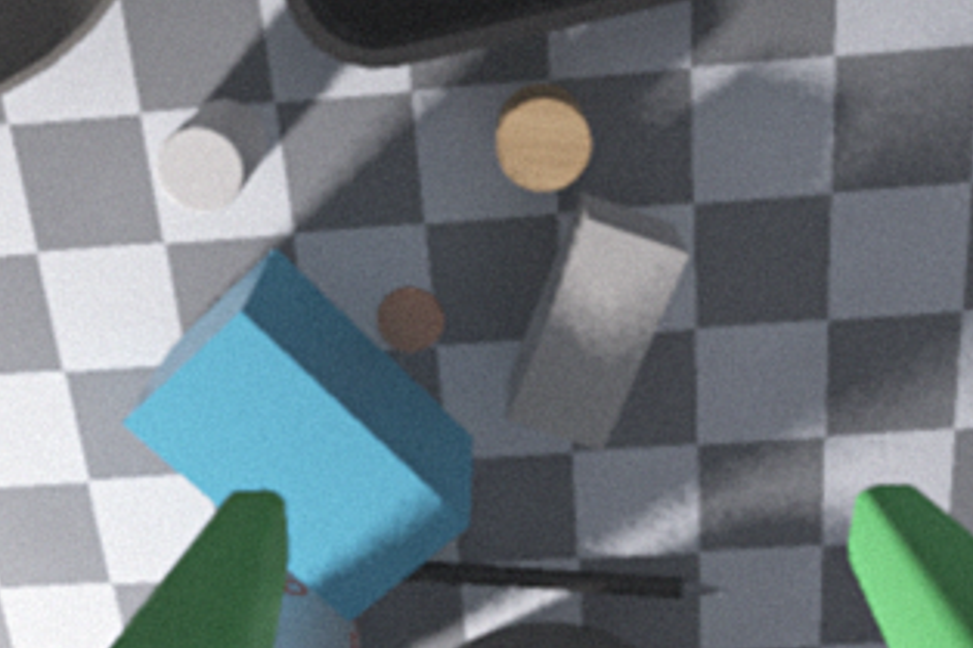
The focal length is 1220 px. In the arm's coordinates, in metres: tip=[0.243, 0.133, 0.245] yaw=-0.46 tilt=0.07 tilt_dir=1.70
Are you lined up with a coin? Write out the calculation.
Coin: pixel (410, 317)
Where the gripper would land: (521, 34)
Gap right in the picture ≈ -0.037 m
Gap up in the picture ≈ -0.092 m
Picture right, in the arm's axes = (cos(yaw), sin(yaw)) = (cos(-0.46), sin(-0.46)) = (0.896, -0.444)
Picture up, in the arm's axes = (-sin(yaw), cos(yaw)) = (0.444, 0.896)
Move = gap right × picture right + gap up × picture up = -0.037 × (0.896, -0.444) + (-0.092) × (0.444, 0.896) = (-0.074, -0.066) m
Goal = tip + move = (0.243, 0.133) + (-0.074, -0.066) = (0.169, 0.067) m
Length of the move = √((-0.074)² + (-0.066)²) = 0.099 m
Lined up (within 0.02 m)? 0.099 ≥ 0.02, so no
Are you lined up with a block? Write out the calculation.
Block: pixel (593, 320)
Where the gripper would land: (521, 34)
Gap right in the picture ≈ 0.022 m
Gap up in the picture ≈ -0.082 m
Picture right, in the arm's axes = (cos(yaw), sin(yaw)) = (cos(-0.46), sin(-0.46)) = (0.896, -0.444)
Picture up, in the arm's axes = (-sin(yaw), cos(yaw)) = (0.444, 0.896)
Move = gap right × picture right + gap up × picture up = 0.022 × (0.896, -0.444) + (-0.082) × (0.444, 0.896) = (-0.017, -0.083) m
Goal = tip + move = (0.243, 0.133) + (-0.017, -0.083) = (0.226, 0.050) m
Length of the move = √((-0.017)² + (-0.083)²) = 0.085 m
Lined up (within 0.02 m)? 0.085 ≥ 0.02, so no
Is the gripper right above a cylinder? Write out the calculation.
Cylinder: pixel (540, 137)
Where the gripper would land: (521, 34)
Gap right in the picture ≈ 0.005 m
Gap up in the picture ≈ -0.026 m
Picture right, in the arm's axes = (cos(yaw), sin(yaw)) = (cos(-0.46), sin(-0.46)) = (0.896, -0.444)
Picture up, in the arm's axes = (-sin(yaw), cos(yaw)) = (0.444, 0.896)
Move = gap right × picture right + gap up × picture up = 0.005 × (0.896, -0.444) + (-0.026) × (0.444, 0.896) = (-0.007, -0.026) m
Goal = tip + move = (0.243, 0.133) + (-0.007, -0.026) = (0.236, 0.107) m
Length of the move = √((-0.007)² + (-0.026)²) = 0.027 m
Lined up (within 0.02 m)? 0.027 ≥ 0.02, so no
